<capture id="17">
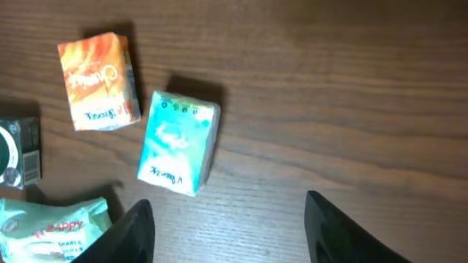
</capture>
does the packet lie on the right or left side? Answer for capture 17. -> left
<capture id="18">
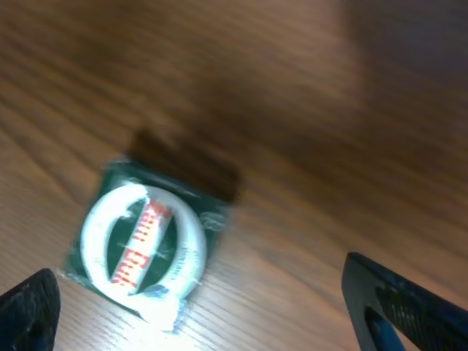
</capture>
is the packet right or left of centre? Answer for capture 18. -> left
